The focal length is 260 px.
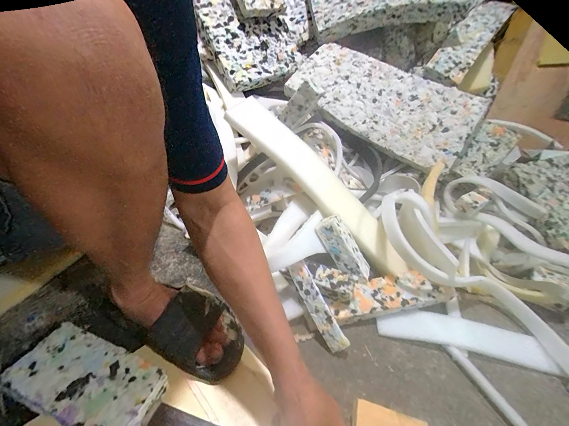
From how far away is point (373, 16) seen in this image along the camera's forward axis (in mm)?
784

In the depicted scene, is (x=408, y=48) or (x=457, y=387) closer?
(x=457, y=387)

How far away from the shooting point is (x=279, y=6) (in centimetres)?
77.9

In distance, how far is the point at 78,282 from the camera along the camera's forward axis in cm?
52.2

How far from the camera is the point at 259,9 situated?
0.75 m

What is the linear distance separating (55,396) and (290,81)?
0.81m

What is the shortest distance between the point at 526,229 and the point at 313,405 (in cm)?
68.5

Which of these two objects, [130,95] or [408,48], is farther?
[408,48]

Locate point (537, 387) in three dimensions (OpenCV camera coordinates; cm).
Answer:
(43.1, 29.8, 44.9)

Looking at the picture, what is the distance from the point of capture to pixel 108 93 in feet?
0.45

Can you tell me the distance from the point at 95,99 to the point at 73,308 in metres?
0.53

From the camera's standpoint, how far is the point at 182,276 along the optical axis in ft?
1.89

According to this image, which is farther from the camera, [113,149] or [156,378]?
[156,378]

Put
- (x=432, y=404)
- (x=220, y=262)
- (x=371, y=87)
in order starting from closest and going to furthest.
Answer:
(x=220, y=262) < (x=432, y=404) < (x=371, y=87)

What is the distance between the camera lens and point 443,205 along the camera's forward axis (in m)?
0.72

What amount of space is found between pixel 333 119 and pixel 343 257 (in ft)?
1.36

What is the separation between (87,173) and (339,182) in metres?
0.52

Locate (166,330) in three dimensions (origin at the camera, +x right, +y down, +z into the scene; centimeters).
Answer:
(-18.1, 18.0, 40.6)

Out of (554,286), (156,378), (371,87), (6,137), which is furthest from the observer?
(371,87)

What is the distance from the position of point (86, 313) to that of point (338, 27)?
3.239 ft

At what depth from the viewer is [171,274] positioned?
1.884 feet

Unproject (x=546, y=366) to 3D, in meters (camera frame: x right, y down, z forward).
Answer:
(0.471, 0.277, 0.475)

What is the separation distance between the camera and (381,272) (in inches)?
22.68
